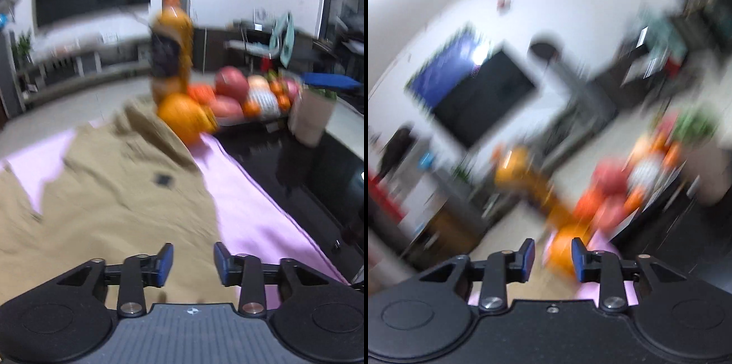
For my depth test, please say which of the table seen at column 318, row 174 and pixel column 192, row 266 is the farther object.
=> The table seen at column 318, row 174.
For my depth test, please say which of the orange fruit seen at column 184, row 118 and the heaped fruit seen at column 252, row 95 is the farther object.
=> The heaped fruit.
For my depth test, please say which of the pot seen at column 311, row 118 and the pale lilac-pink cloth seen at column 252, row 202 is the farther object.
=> The pot.
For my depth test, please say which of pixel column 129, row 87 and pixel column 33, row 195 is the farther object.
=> Pixel column 129, row 87.
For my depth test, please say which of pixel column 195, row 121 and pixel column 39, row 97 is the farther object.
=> Pixel column 39, row 97.
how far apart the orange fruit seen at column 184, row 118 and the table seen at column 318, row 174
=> 29.6 cm.
